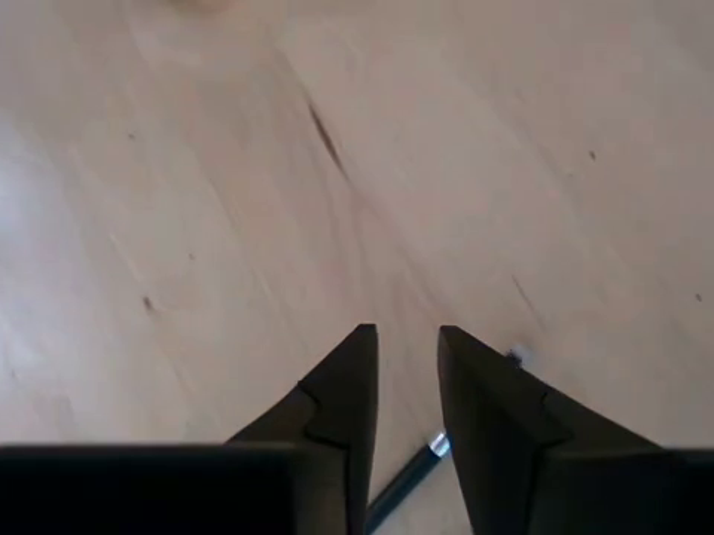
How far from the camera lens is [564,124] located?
0.140 metres

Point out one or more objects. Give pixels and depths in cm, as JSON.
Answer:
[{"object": "paintbrush", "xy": [412, 474], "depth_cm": 14.6}]

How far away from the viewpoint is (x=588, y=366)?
0.440 ft

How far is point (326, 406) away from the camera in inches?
2.66

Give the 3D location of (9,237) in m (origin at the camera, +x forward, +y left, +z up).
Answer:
(0.206, 0.147, 0.013)

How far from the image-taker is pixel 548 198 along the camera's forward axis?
140 millimetres

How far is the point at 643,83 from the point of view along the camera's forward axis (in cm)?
13.4

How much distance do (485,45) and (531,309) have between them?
0.272 feet

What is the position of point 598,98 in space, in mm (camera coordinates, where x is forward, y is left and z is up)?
(138, -70, 49)

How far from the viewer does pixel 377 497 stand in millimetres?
150

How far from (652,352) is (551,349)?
2.6cm

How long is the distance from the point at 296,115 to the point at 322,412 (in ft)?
0.411

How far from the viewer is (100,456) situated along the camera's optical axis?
0.114ft

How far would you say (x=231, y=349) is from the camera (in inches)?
6.66

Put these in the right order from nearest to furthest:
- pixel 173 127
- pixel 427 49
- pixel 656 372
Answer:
pixel 656 372 → pixel 427 49 → pixel 173 127

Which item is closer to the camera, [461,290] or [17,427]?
[461,290]

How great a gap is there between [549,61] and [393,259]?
76 millimetres

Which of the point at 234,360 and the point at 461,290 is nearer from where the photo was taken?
the point at 461,290
